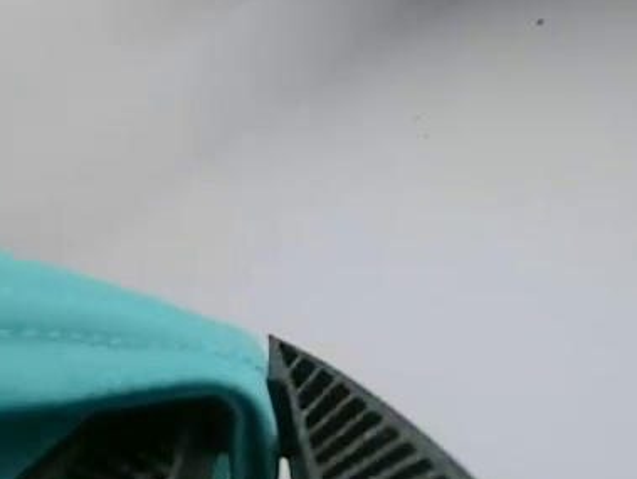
range to the point at (286, 86) - 124.1 cm
the point at (234, 210) distance to camera - 99.9 cm
point-to-point distance the point at (207, 135)–the point at (234, 210) - 26.7 cm
point-to-point distance the point at (286, 86)–the point at (241, 266) - 46.1 cm
farther object (the point at (207, 135) | the point at (619, 254)) - the point at (207, 135)
the point at (481, 429) depth (from camera) - 53.9 cm
camera depth of the point at (241, 266) - 87.7 cm
